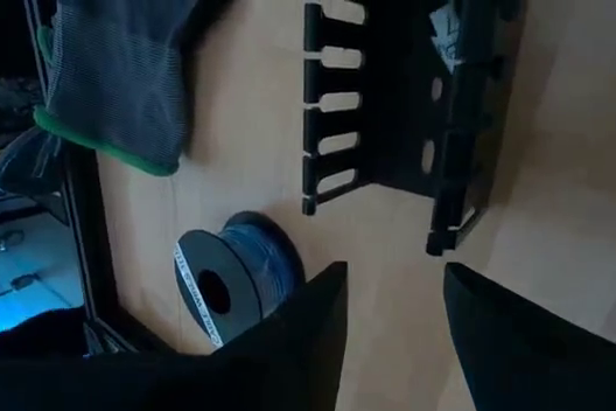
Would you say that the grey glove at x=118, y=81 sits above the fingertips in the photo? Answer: yes
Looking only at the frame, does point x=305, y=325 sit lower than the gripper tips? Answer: yes
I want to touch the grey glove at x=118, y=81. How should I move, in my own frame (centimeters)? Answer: left: 14.6, up: 5.3 and forward: 12.0
